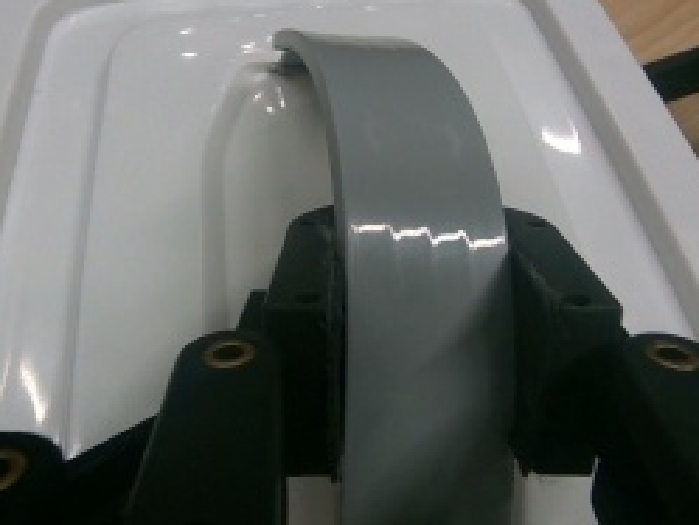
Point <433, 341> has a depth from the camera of 80 millimeters.
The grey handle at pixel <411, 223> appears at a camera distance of 83 millimeters.
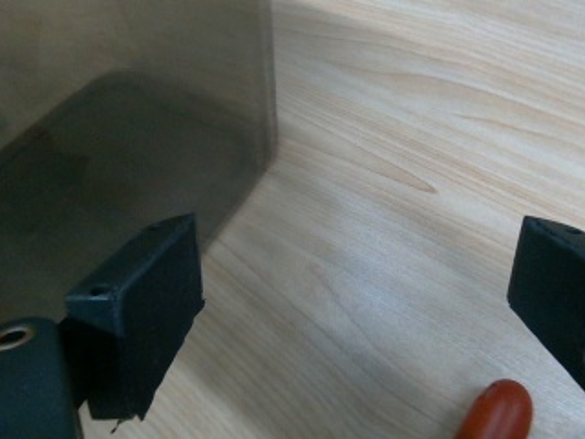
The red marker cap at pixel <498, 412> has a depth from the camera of 110 millimeters.
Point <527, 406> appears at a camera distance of 111 millimeters.
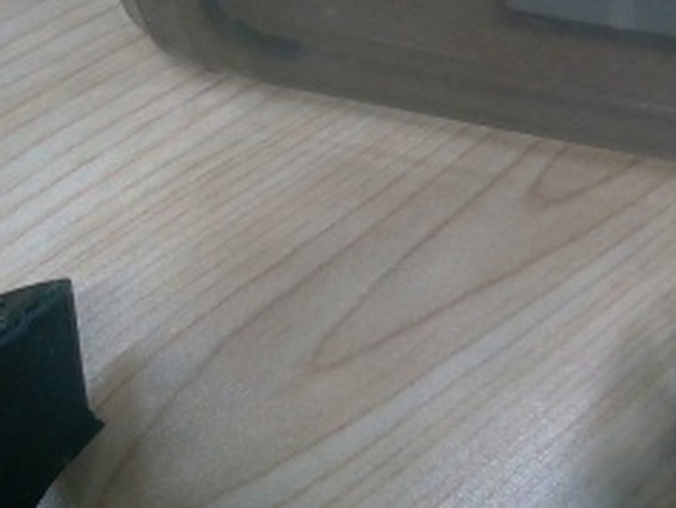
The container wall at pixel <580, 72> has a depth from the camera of 119 millimeters.
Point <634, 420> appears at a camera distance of 100 millimeters.
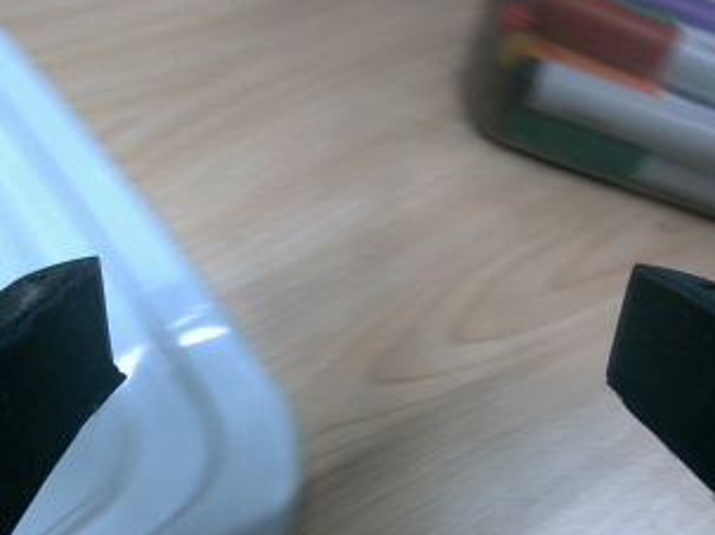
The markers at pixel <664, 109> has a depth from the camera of 166 millimeters.
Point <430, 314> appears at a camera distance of 166 millimeters.
